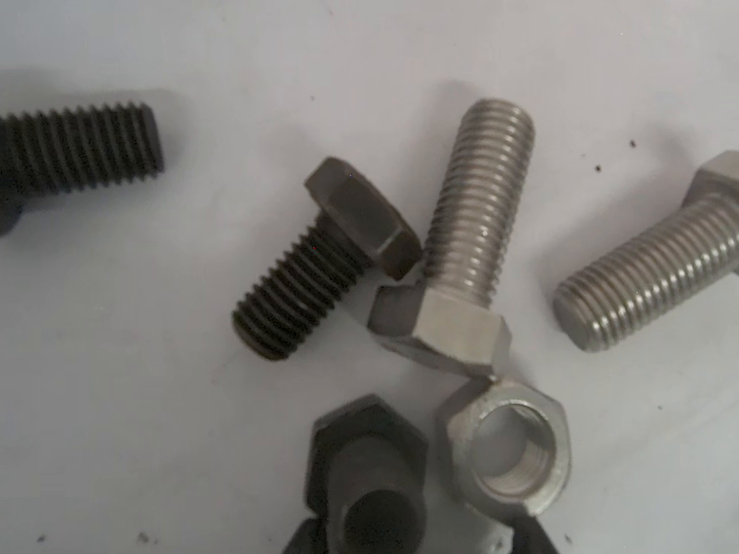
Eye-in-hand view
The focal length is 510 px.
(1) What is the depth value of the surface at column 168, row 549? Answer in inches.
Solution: 3.9 inches
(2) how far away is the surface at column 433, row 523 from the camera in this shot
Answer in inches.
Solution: 4.0 inches
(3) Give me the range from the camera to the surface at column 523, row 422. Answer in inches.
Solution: 4.1 inches
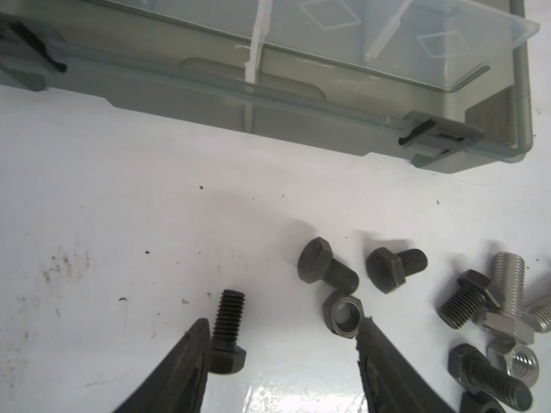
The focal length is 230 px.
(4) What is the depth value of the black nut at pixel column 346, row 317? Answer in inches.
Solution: 5.5 inches
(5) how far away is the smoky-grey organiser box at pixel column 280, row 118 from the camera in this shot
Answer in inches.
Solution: 4.6 inches
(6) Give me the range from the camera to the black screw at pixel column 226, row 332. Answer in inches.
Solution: 4.7 inches
